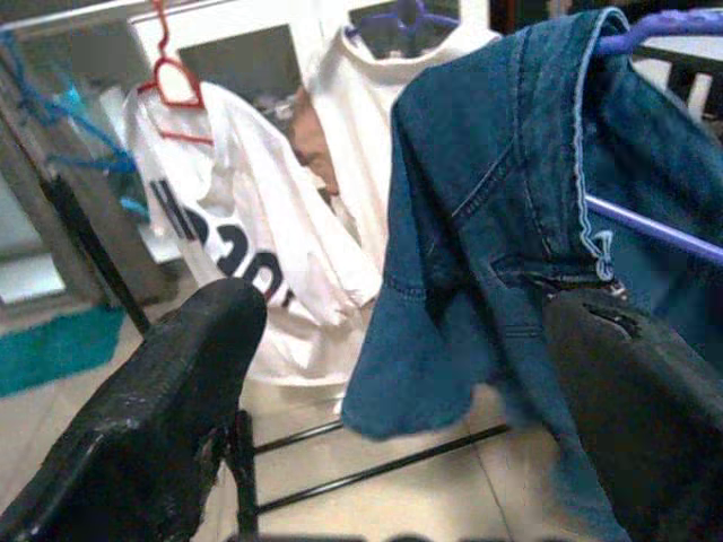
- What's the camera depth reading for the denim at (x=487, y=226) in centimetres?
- about 28.4 cm
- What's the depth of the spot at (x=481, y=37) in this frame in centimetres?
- about 49.8 cm
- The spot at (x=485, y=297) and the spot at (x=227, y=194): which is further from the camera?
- the spot at (x=227, y=194)
